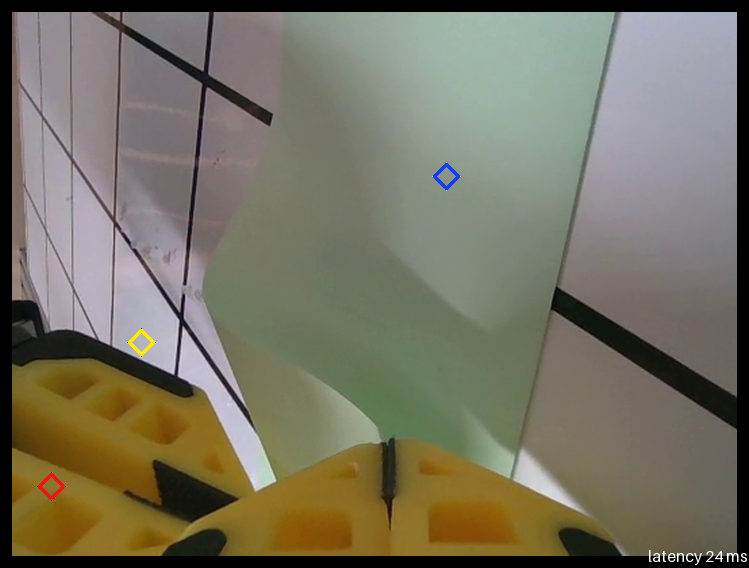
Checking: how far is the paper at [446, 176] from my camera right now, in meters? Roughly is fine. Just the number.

0.11

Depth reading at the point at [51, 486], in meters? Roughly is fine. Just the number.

0.09

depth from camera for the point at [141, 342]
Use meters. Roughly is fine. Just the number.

0.28

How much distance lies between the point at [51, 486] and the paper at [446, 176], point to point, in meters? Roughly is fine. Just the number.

0.09

